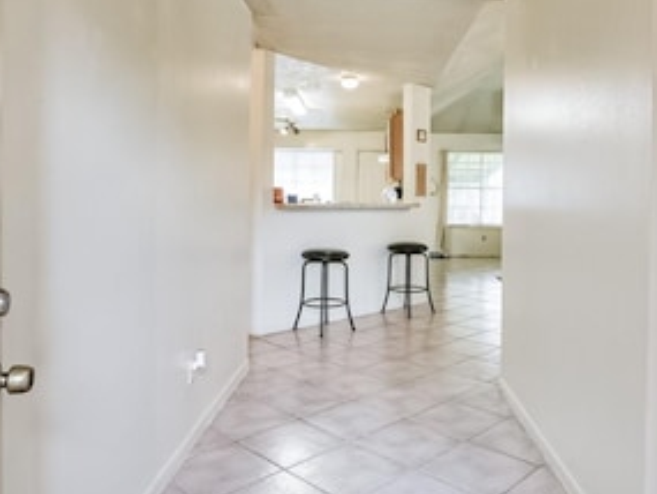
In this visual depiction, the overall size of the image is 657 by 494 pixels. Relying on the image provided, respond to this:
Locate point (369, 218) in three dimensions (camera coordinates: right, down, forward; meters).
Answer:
(0.44, -0.31, 5.45)

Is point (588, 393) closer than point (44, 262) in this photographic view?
No

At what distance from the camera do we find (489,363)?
4.05 metres

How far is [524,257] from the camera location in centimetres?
291

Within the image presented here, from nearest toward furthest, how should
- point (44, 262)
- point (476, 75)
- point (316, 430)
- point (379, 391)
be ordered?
point (44, 262) < point (316, 430) < point (379, 391) < point (476, 75)

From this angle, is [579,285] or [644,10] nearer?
[644,10]

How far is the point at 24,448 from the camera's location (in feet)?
4.85

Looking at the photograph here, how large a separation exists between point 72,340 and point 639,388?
5.39 ft

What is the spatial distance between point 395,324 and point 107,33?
3955mm

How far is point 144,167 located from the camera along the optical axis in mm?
2077

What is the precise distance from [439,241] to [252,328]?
641 centimetres

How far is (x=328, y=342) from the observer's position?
463 centimetres

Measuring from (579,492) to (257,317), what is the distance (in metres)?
3.11

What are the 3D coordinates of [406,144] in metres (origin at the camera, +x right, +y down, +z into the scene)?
(0.91, -1.17, 6.20)

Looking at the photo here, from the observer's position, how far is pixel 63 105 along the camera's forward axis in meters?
1.54

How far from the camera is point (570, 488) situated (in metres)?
2.26

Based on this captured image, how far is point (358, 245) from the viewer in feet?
17.7

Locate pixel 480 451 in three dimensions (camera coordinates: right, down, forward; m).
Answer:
(0.73, 0.94, 2.70)

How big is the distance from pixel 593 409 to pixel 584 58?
51.4 inches

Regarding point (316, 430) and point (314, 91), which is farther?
point (314, 91)

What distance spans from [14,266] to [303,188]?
940 cm

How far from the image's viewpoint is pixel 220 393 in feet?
10.7

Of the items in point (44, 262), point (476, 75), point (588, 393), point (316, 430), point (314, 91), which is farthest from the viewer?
point (314, 91)
